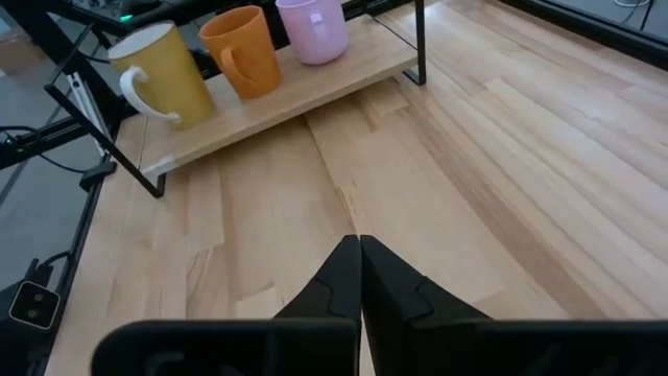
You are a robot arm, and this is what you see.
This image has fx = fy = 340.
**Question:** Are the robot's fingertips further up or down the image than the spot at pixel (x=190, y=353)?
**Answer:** up

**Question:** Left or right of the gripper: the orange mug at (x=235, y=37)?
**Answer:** left

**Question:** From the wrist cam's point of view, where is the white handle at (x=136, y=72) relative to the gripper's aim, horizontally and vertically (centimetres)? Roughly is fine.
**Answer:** left: 24 / up: 5

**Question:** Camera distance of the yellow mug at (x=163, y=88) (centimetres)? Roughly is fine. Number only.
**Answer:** 43

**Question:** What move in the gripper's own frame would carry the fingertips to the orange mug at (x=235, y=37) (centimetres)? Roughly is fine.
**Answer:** left: 13 / up: 9 / forward: 36

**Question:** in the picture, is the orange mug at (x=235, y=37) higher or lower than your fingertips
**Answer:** higher

